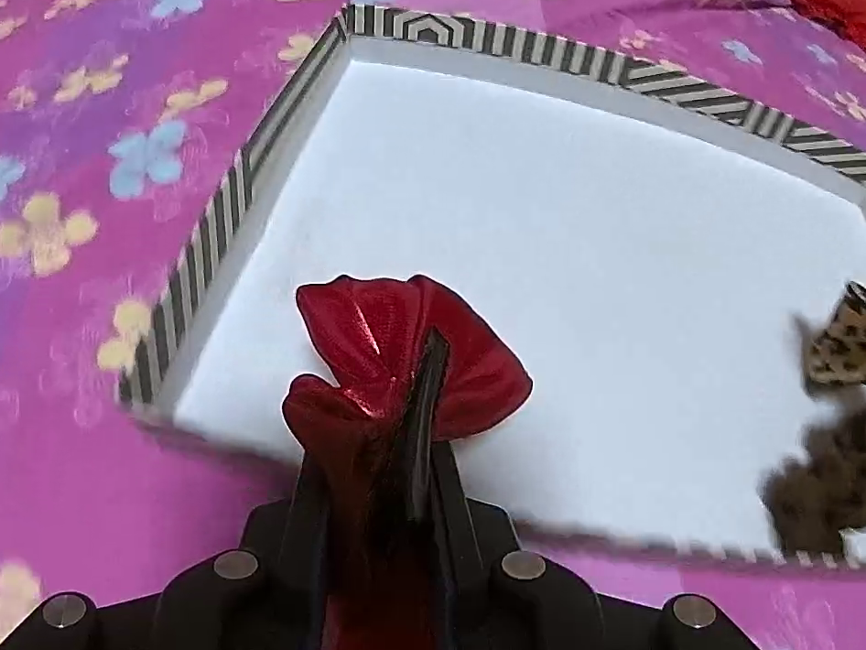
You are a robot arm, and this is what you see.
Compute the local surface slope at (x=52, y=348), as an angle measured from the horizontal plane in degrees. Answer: 0 deg
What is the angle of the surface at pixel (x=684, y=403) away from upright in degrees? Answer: 90 deg
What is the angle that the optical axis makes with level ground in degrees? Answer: 57 deg
